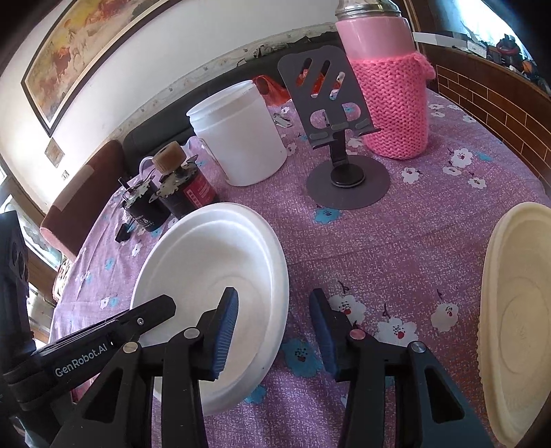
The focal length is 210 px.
Checking point (151, 92) against point (312, 95), the one with less depth is point (312, 95).
The distance from the camera to point (408, 155) is 17 cm.
Comparing how far point (239, 258) and point (379, 307) are from the camera, the nearer is point (379, 307).
